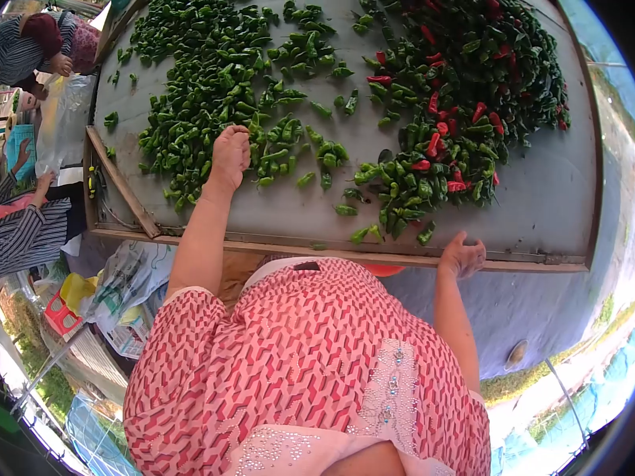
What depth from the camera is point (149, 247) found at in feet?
3.338

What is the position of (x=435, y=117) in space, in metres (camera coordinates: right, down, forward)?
(0.267, -0.263, 0.447)

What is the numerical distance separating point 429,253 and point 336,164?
0.305 m

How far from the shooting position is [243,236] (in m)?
0.601

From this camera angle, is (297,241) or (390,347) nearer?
(390,347)

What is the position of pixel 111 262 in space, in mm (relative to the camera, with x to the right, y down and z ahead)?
(-1119, 137, 972)

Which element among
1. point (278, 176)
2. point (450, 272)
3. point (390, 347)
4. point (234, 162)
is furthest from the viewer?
point (278, 176)

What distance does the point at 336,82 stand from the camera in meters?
0.472

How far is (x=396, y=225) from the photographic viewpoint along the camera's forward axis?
1.764 feet

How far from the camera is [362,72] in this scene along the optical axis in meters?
0.459

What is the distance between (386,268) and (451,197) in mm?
628

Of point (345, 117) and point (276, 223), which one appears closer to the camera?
point (345, 117)

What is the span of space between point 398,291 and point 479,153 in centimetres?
112.3

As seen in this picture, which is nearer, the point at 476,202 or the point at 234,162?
the point at 234,162

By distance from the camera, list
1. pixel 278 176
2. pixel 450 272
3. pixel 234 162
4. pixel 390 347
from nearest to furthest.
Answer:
pixel 390 347
pixel 234 162
pixel 450 272
pixel 278 176

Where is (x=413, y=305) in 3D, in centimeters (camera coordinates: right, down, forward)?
(67.3, 46.6, 156.6)

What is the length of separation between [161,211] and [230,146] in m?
0.385

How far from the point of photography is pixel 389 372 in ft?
0.649

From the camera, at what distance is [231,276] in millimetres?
1143

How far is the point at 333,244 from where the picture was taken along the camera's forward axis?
1.891ft

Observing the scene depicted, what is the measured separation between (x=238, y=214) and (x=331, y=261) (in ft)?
0.900

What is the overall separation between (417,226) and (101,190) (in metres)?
1.059

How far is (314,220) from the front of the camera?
1.842ft
